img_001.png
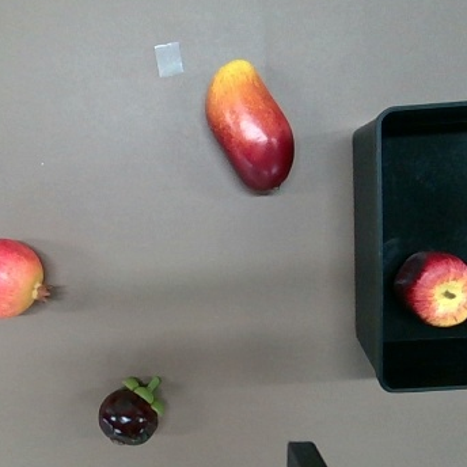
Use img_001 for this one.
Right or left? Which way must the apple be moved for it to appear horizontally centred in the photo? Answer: Left.
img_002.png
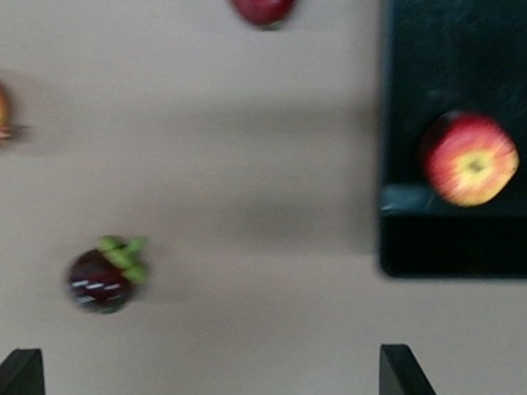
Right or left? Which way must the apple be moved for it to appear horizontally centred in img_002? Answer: Left.
